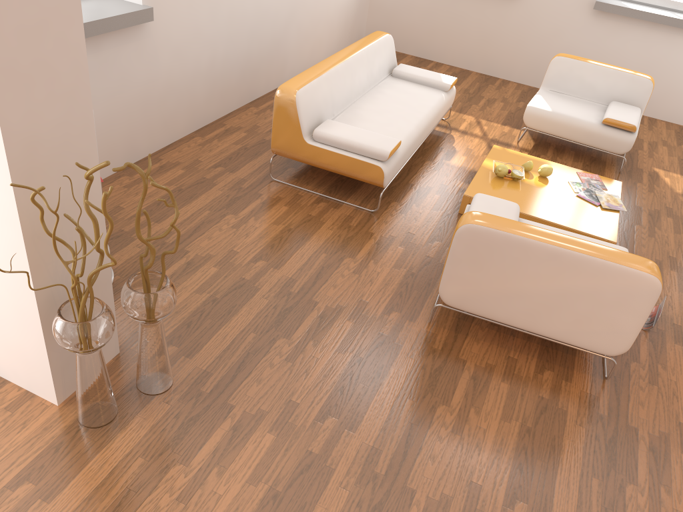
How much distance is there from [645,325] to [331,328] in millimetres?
1766

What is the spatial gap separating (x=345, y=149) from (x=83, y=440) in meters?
2.31

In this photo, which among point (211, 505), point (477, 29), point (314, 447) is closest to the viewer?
point (211, 505)

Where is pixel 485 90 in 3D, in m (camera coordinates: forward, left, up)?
(6.37, -1.56, 1.79)

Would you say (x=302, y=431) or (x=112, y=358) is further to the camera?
(x=112, y=358)

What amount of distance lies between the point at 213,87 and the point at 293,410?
2990 millimetres

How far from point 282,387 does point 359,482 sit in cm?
55

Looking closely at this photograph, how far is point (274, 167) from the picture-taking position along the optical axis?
13.9 feet

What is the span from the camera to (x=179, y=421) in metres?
2.35

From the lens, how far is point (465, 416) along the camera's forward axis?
8.45 feet

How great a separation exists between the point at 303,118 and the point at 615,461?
8.51 ft

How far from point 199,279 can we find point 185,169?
4.04 ft

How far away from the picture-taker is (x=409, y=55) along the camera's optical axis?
7.08m

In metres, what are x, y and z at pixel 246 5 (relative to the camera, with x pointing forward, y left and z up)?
(4.64, 0.75, 1.96)

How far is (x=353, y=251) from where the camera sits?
11.5 ft

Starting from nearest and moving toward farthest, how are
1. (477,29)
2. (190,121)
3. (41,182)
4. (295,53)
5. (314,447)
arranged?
(41,182) < (314,447) < (190,121) < (295,53) < (477,29)

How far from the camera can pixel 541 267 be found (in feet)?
8.66

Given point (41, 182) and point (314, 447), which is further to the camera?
point (314, 447)

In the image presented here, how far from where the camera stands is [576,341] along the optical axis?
9.11ft

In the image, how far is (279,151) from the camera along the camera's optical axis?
3.95 m

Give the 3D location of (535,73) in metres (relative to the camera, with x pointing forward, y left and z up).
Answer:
(6.64, -2.18, 2.05)

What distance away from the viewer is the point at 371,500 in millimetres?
2181

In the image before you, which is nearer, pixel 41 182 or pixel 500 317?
pixel 41 182
